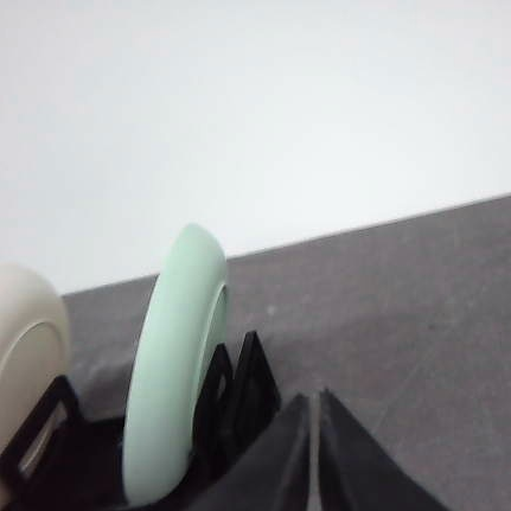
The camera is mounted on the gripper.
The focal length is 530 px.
the pale green plate camera range	30.9 cm
approx. length of the pale green plate	17.6 cm
